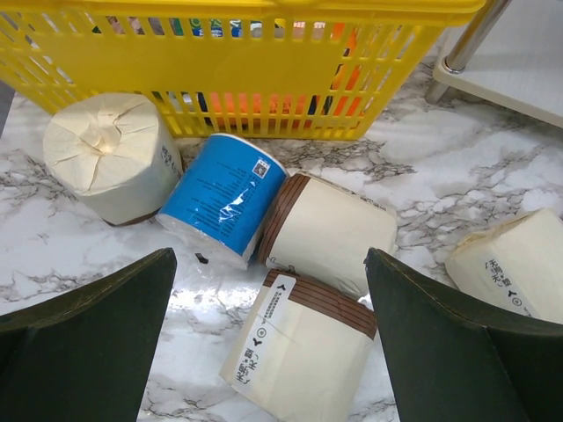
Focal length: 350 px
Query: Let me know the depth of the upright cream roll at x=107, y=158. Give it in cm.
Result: 32.2 cm
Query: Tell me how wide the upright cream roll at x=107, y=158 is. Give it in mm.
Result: 110 mm
